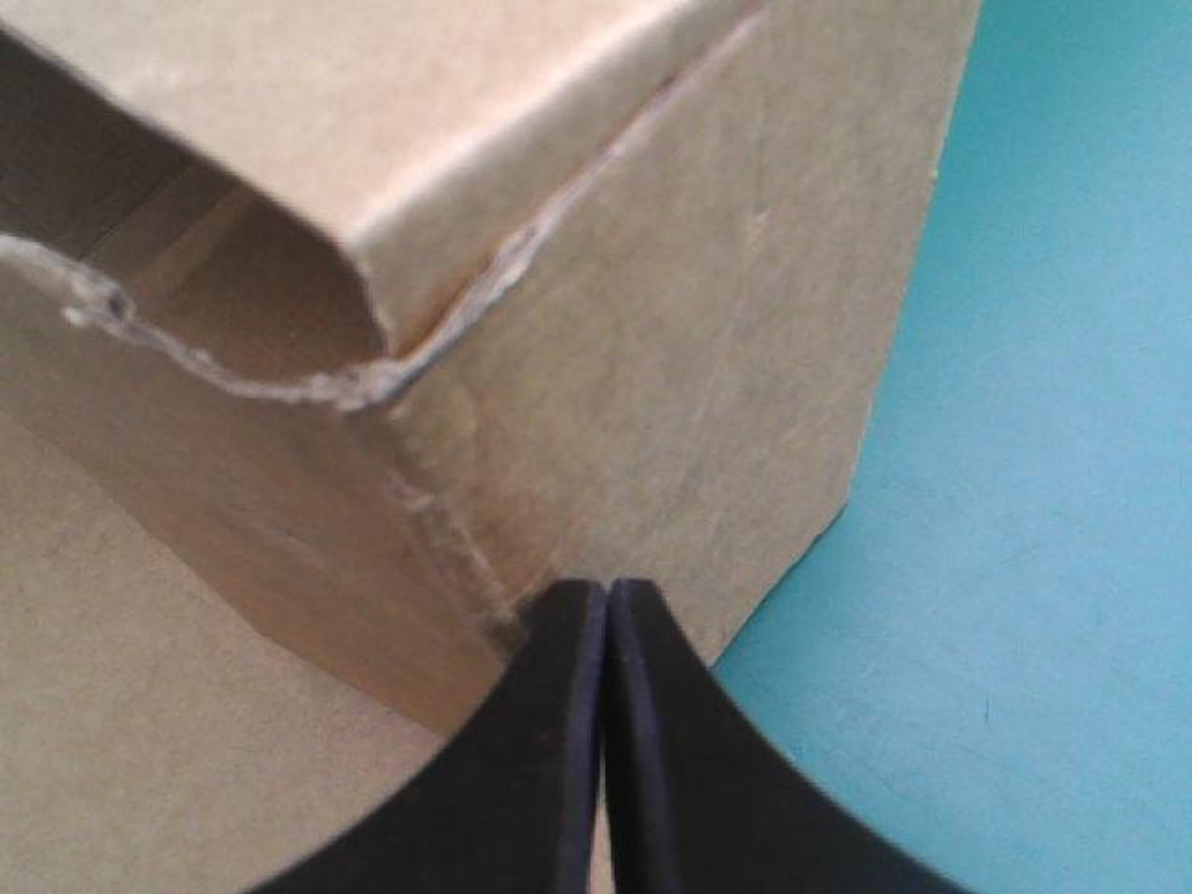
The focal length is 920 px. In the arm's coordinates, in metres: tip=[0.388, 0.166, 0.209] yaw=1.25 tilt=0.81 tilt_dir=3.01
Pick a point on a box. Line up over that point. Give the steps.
Box: pixel (429, 308)
Spot straight below the gripper: (690, 734)
Gap right in the image ≈ -0.004 m
Gap up in the image ≈ 0.016 m
Image right, in the arm's axes = (cos(yaw), sin(yaw)) = (cos(1.25), sin(1.25)) = (0.315, 0.949)
Image up, in the arm's axes = (-sin(yaw), cos(yaw)) = (-0.949, 0.315)
Move = gap right × image right + gap up × image up = -0.004 × (0.315, 0.949) + 0.016 × (-0.949, 0.315) = (-0.016, 0.001) m
Goal = tip + move = (0.388, 0.166) + (-0.016, 0.001) = (0.372, 0.167) m
Length of the move = √((-0.016)² + 0.001²) = 0.016 m
Already lined up (within 0.02 m)? 0.016 < 0.02, so yes
